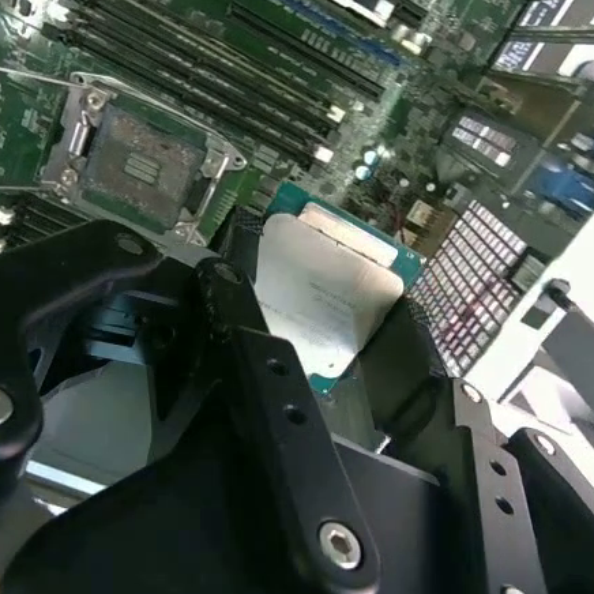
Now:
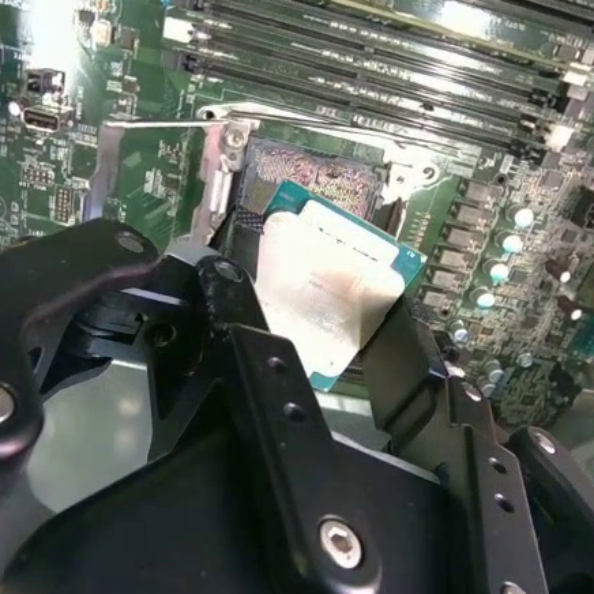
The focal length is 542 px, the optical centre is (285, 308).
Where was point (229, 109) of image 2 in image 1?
[94, 79]
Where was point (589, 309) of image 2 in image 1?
hidden
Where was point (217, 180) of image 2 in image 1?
[76, 129]
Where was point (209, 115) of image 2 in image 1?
[80, 79]
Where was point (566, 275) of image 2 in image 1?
hidden
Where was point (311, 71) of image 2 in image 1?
[158, 66]
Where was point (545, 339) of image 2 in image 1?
hidden
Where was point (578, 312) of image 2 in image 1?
hidden
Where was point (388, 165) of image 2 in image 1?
[206, 148]
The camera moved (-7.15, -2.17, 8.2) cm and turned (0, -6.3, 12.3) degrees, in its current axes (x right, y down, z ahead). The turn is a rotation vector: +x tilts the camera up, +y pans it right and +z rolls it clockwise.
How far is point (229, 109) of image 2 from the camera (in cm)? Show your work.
In image 1: (94, 79)
Lens distortion: small
With the camera's turn undone = (94, 79) rotated by (0, 6.3, -12.3) degrees = (116, 125)
Shift in x = 116 - 229 = -113 px
Pixels from centre = 116 - 285 = -169 px
Depth = (focal length · move right - pixels from centre · move ahead) / shift = (542 · (-7.15) - (-169) · 8.2) / (-113) = (-3875.3 - (-1385.8)) / (-113) = -2489.5 / (-113) = 22.0 cm
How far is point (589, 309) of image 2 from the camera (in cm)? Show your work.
In image 1: hidden, so can't triangulate
Depth ≈ 24.8 cm
